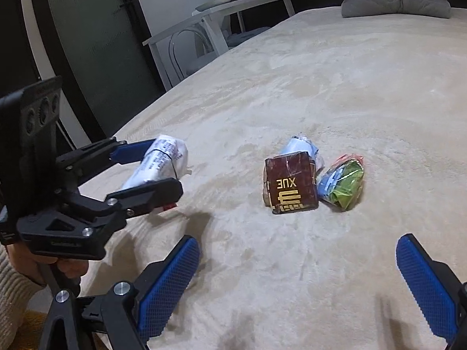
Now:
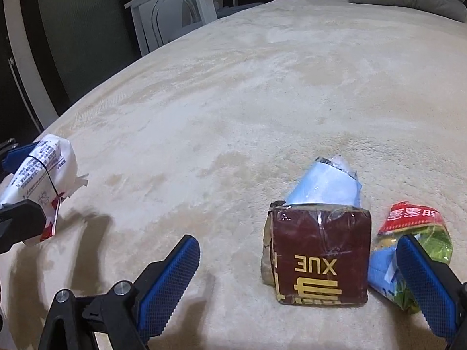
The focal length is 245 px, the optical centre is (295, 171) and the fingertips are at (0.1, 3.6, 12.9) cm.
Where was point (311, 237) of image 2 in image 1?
[283, 169]
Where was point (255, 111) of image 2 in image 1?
[261, 119]
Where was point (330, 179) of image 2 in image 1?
[296, 145]
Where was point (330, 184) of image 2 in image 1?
[296, 147]
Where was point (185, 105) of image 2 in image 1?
[215, 121]
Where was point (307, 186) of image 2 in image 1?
[285, 150]
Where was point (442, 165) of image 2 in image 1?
[375, 133]
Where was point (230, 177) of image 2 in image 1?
[247, 157]
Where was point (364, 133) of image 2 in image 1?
[326, 122]
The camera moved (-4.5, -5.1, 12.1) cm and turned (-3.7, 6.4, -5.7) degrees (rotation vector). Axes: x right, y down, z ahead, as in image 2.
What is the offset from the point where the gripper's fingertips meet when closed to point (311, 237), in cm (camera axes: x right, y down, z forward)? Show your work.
Same point in image 1: (283, 169)
Lens distortion: small
Corrected for the turn = (283, 169) rotated by (3.7, -6.4, 5.7) degrees = (256, 150)
Parallax in y = 150 - 237 = -87 px
Pixels from centre = 150 - 171 = -21 px
Depth = (focal length × move down - pixels from centre × move ahead) / parallax = (245 × (-5.1) - (-21) × 12.1) / (-87) = (-1249.5 - (-254.1)) / (-87) = -995.4 / (-87) = 11.4 cm
Right of the camera = (x - centre x) × depth / focal length = (311 - 295) × 11.4 / 245 = 0.7 cm
Down from the camera = (y - centre y) × depth / focal length = (237 - 171) × 11.4 / 245 = 3.1 cm
From the fingertips = (right, down, depth) - fingertips = (0.7, 3.1, 11.4) - (0.1, 3.6, 12.9) = (0.6, -0.5, -1.5) cm
Would the fingertips close on that exact spot? yes
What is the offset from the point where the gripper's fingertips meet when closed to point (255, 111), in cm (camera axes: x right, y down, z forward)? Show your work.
Same point in image 1: (261, 119)
Lens distortion: small
Corrected for the turn = (261, 119) rotated by (3.7, -6.4, 5.7) degrees = (238, 96)
Parallax in x = 238 - 255 = -17 px
Pixels from centre = 238 - 295 = -57 px
Depth = (focal length × move right - pixels from centre × move ahead) / parallax = (245 × (-4.5) - (-57) × 12.1) / (-17) = (-1102.5 - (-689.7)) / (-17) = -412.8 / (-17) = 24.3 cm
Right of the camera ≈ -4.1 cm
Down from the camera ≈ -6.2 cm
From the fingertips = (right, down, depth) - fingertips = (-4.1, -6.2, 24.3) - (0.1, 3.6, 12.9) = (-4.2, -9.8, 11.4) cm
Would the fingertips close on that exact spot? no
